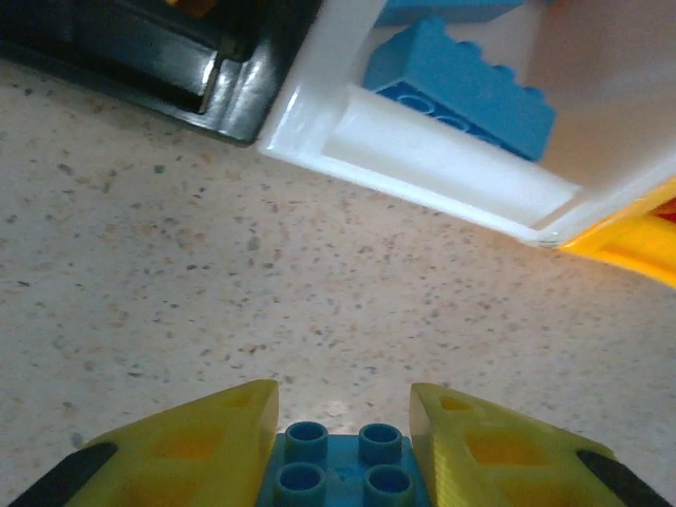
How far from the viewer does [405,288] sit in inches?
6.79

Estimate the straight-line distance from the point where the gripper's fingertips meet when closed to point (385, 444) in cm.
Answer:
1.3

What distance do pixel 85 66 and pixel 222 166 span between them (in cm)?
5.2

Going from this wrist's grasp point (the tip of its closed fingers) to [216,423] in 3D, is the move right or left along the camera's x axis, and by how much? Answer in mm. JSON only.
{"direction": "left", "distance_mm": 22}

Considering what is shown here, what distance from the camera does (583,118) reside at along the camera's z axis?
0.151 m

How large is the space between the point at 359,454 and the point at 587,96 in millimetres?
149

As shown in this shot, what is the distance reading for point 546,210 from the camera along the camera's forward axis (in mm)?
144

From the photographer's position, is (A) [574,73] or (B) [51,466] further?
(A) [574,73]

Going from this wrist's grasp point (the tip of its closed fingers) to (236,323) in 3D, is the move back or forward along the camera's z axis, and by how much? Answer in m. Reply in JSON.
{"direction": "forward", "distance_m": 0.054}

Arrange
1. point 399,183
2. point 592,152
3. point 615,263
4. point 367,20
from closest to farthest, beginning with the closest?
point 367,20 → point 399,183 → point 592,152 → point 615,263

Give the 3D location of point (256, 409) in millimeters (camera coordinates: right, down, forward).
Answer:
(-15, 29, 76)

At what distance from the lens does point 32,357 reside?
0.407 feet

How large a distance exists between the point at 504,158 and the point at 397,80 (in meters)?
0.041

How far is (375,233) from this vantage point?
163 mm

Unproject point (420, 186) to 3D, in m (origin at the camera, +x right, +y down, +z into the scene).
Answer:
(0.025, -0.020, 0.126)

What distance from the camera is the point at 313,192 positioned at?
0.496 ft

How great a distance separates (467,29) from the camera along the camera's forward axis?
0.163m

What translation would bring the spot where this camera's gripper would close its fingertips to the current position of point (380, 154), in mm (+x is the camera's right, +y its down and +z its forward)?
(11, -62, 23)

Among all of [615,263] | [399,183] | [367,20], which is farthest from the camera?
[615,263]

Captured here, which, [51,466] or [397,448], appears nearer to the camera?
[397,448]

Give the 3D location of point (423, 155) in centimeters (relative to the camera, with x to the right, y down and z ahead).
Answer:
(2.5, -2.8, 11.9)

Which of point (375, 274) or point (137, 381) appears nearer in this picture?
point (137, 381)

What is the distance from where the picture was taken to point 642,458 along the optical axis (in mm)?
260

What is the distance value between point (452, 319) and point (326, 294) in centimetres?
6.3

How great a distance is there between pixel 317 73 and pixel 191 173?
0.206 ft

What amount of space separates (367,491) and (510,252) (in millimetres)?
149

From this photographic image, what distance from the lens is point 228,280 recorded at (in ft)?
0.472
